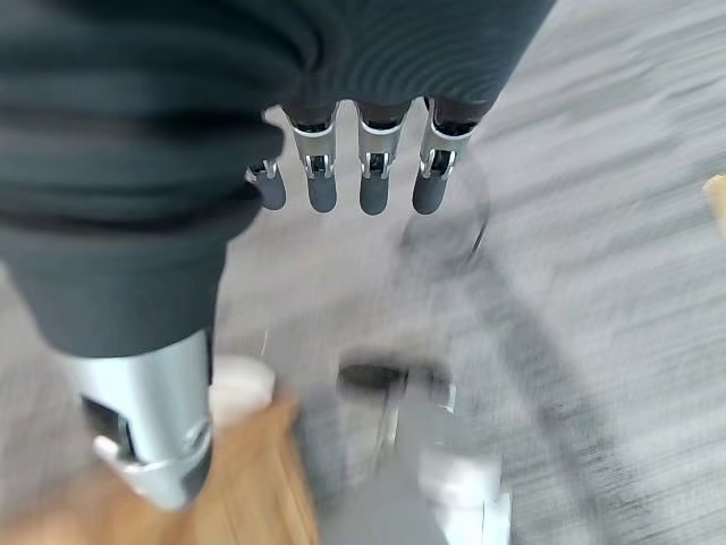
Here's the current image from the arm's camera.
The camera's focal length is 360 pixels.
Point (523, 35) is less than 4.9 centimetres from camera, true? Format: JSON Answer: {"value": false}
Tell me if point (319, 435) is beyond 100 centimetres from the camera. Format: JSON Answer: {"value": false}
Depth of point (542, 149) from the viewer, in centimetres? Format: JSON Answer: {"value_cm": 56.5}
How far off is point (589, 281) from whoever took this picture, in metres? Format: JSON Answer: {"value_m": 0.544}
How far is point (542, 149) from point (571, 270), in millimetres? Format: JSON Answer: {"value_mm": 194}
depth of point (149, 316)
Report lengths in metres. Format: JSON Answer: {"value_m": 0.057}
